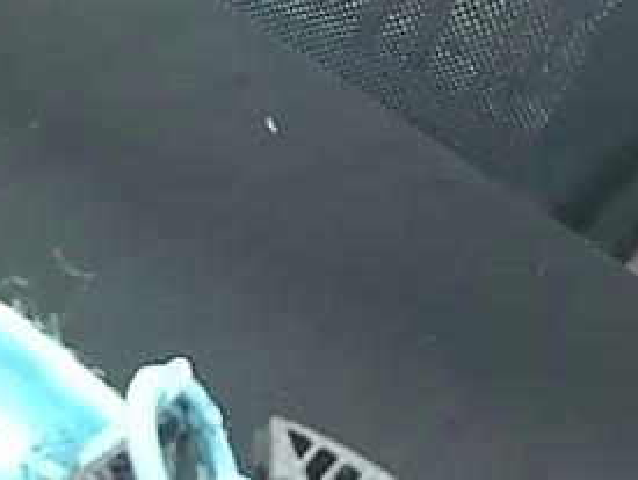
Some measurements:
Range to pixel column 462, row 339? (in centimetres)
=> About 39.6 cm.
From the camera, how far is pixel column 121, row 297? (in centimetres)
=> About 36.8 cm.
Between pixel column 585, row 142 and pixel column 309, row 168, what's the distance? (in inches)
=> About 6.0 in.
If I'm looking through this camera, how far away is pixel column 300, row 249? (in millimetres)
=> About 406 mm.
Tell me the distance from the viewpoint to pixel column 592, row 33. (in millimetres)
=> About 477 mm.
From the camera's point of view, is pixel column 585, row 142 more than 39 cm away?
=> Yes.
